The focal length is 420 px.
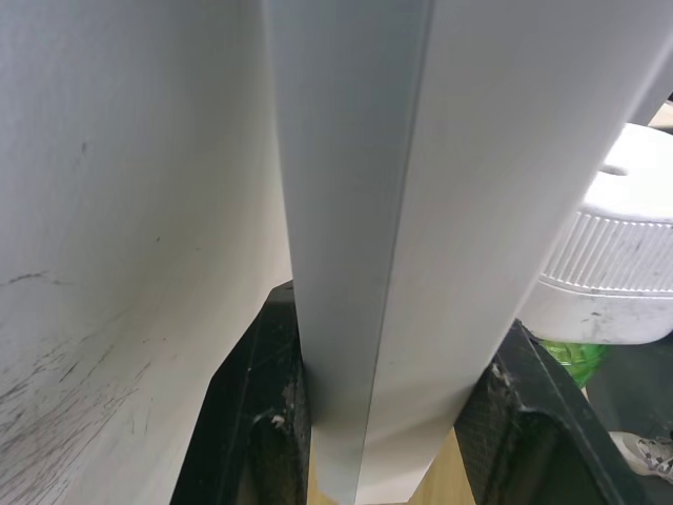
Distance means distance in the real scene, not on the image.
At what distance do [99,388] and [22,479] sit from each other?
21mm

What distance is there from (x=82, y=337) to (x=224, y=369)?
4.4 cm

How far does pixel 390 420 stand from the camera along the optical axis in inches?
2.75

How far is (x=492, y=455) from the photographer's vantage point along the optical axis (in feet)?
0.20

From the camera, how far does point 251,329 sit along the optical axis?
70 mm

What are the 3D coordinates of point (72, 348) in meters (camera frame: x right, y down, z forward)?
(-0.055, 0.021, 0.086)

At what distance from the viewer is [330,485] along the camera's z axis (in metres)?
0.10

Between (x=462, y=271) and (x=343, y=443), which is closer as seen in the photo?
(x=462, y=271)

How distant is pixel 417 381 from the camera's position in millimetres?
63

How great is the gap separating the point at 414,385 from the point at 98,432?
86 mm

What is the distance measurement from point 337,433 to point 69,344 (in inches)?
2.25

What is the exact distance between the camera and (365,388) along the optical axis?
6.3 centimetres

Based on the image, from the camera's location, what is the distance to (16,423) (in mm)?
77

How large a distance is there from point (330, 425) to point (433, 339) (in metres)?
0.03

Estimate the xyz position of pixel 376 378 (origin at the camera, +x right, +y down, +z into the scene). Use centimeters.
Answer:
(0.6, 1.9, 6.1)

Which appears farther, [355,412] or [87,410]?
[87,410]

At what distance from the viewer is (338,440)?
0.08 metres

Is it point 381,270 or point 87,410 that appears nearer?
point 381,270

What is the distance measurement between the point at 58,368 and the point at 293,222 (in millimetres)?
66

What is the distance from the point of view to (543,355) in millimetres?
64

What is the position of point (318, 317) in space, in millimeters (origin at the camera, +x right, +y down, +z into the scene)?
(-2, 9, 57)
